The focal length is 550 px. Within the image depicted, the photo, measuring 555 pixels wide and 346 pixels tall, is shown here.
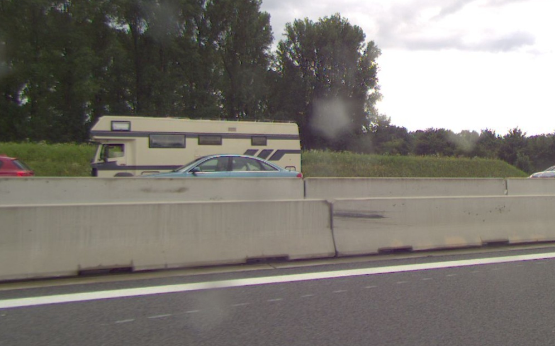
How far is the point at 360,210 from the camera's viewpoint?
8327mm

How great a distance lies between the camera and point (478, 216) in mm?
9050

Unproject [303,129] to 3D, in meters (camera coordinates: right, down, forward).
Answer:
(1.35, -2.05, 26.97)

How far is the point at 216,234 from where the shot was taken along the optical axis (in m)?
7.69

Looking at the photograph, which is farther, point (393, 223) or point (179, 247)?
point (393, 223)

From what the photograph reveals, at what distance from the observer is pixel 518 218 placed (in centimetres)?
936

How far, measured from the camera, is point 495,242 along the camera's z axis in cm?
907

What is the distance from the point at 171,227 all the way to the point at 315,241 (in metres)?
1.98

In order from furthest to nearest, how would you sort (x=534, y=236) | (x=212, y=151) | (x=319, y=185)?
(x=212, y=151), (x=319, y=185), (x=534, y=236)

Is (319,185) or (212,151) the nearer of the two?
(319,185)

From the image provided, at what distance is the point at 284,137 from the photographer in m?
26.6

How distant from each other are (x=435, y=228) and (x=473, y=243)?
0.76 m

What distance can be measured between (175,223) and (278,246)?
4.72 ft

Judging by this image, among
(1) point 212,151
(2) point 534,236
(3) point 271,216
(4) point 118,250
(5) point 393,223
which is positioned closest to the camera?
(4) point 118,250

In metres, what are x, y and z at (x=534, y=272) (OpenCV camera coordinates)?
(3.29, 1.24, 6.65)

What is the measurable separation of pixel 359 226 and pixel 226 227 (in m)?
1.99

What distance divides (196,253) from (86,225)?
1337 millimetres

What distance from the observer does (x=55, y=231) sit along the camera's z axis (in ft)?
23.4

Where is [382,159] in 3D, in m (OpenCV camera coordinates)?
(10.17, -1.23, 52.23)

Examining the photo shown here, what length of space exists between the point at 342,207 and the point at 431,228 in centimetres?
162

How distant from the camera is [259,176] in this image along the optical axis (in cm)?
1251

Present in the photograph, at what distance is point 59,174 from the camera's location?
11.3 meters

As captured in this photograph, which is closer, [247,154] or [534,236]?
[534,236]
